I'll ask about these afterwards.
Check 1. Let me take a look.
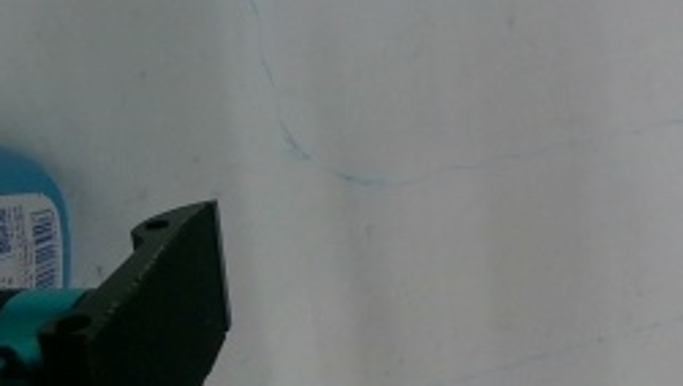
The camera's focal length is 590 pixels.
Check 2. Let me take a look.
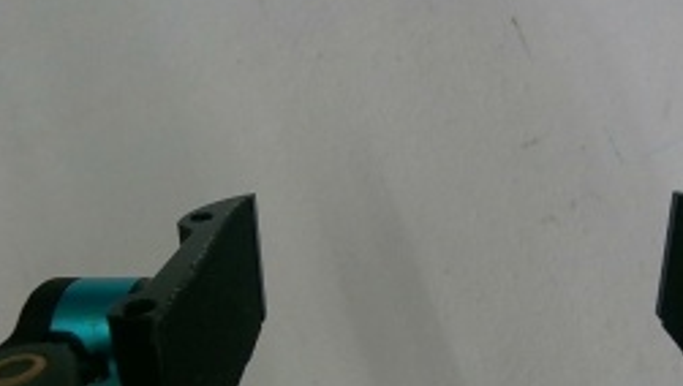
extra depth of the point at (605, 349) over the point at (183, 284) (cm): 11.9
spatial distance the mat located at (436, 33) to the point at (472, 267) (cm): 8.3
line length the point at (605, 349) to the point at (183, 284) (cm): 16.7
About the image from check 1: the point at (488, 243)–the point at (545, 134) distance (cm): 4.2
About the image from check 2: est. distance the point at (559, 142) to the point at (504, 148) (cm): 2.0
